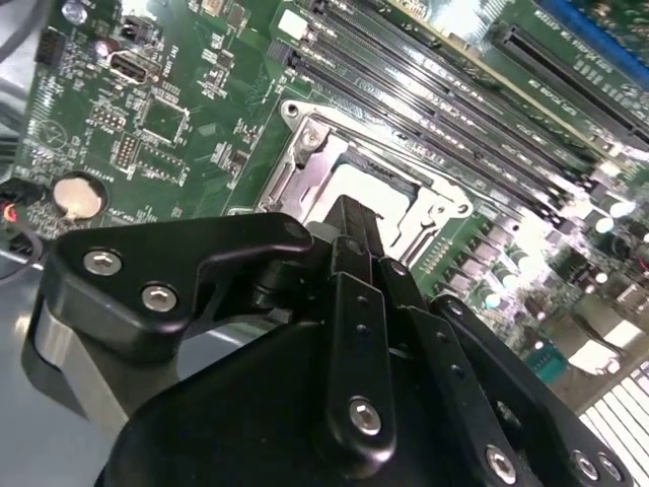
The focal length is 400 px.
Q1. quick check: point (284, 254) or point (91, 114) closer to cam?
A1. point (284, 254)

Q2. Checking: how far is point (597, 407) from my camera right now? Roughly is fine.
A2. 22 cm

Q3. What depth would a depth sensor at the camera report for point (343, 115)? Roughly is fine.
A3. 17 cm

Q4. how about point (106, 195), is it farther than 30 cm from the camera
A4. nope

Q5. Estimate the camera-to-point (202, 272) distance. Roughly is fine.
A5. 8 cm

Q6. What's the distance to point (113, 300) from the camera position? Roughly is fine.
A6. 7 cm

